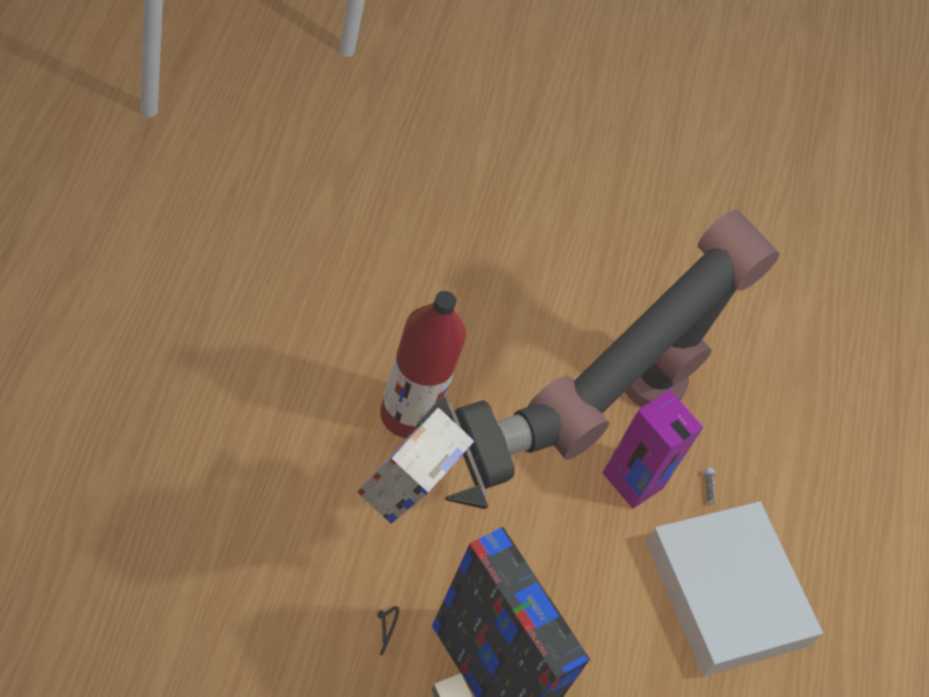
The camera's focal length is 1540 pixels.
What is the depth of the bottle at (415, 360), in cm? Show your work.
Real span ≈ 8.5 cm
Endpoints: (395, 354), (452, 373)
Apparent span = √((452 − 395)² + (373 − 354)²) = 60 px
Depth = focal length × real span / apparent span = 1540 × 8.5 / 60 = 218.2 cm
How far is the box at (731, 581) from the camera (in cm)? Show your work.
Real span ≈ 22.6 cm
Endpoints: (703, 515), (764, 658)
Apparent span = √((764 − 703)² + (658 − 515)²) = 155 px
Depth = focal length × real span / apparent span = 1540 × 22.6 / 155 = 224.5 cm
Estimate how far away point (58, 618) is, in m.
2.072
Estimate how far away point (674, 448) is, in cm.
219.6
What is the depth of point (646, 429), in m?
2.211
